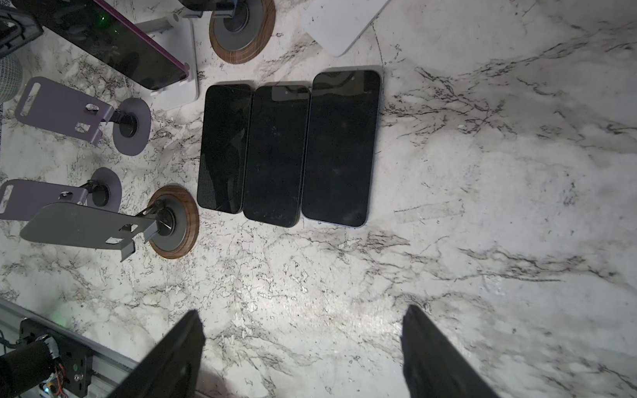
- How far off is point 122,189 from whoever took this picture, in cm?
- 38 cm
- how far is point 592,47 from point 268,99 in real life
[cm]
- 28 cm
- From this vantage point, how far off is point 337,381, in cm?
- 29 cm
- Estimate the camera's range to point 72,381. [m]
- 0.41 m
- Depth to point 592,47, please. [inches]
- 8 in
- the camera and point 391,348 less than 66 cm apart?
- Yes
